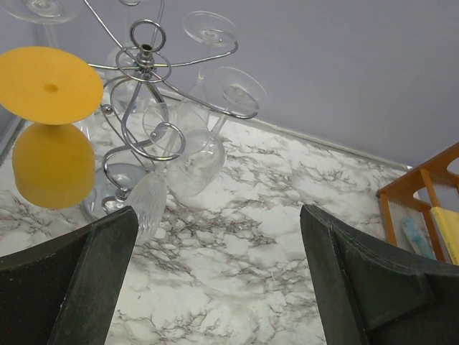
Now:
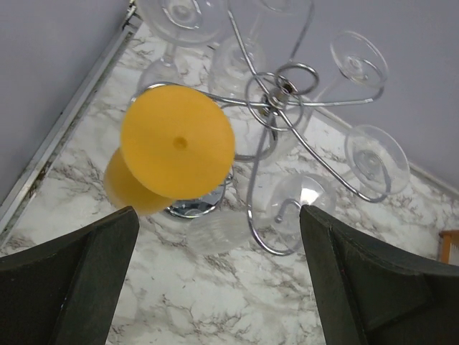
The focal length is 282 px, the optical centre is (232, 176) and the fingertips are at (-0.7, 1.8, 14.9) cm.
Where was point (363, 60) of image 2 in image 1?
[215, 29]
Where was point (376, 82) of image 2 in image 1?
[230, 41]
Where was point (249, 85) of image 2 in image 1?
[118, 55]
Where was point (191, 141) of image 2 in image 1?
[61, 86]
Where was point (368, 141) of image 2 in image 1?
[234, 81]
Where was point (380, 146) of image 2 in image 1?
[244, 82]
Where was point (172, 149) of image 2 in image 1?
[45, 93]
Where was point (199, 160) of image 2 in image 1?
[71, 98]
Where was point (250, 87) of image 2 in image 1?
[120, 57]
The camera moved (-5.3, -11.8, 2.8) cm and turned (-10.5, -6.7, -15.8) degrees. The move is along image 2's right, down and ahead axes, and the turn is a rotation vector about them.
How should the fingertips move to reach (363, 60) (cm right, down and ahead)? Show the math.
Same point in image 1: (215, 29)
Lens distortion: small
Corrected for the turn = (215, 29) rotated by (10.5, 6.7, 15.8) degrees = (302, -40)
Disparity in y = -40 - 60 = -100 px
Pixels from centre = -40 - 176 = -216 px
Depth = (focal length * move down - pixels from centre * move ahead) / disparity = (282 * (-11.8) - (-216) * 2.8) / (-100) = (-3327.6 - (-604.8)) / (-100) = -2722.8 / (-100) = 27.2 cm
Right of the camera ≈ 12.9 cm
Down from the camera ≈ -11.3 cm
Offset = (right, down, depth) - fingertips = (12.9, -11.3, 27.2) - (-0.7, 1.8, 14.9) = (13.6, -13.1, 12.3) cm
If I closed now, would that point be between the fingertips? no
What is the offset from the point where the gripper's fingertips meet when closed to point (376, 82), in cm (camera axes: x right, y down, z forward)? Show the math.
Same point in image 1: (230, 41)
Lens distortion: small
Corrected for the turn = (230, 41) rotated by (10.5, 6.7, 15.8) degrees = (314, -21)
Disparity in y = -21 - 82 = -103 px
Pixels from centre = -21 - 176 = -197 px
Depth = (focal length * move down - pixels from centre * move ahead) / disparity = (282 * (-11.8) - (-197) * 2.8) / (-103) = (-3327.6 - (-551.6)) / (-103) = -2776 / (-103) = 27.0 cm
Right of the camera ≈ 14.0 cm
Down from the camera ≈ -9.1 cm
Offset = (right, down, depth) - fingertips = (14.0, -9.1, 27.0) - (-0.7, 1.8, 14.9) = (14.7, -10.9, 12.1) cm
If I closed now, would that point be between the fingertips? no
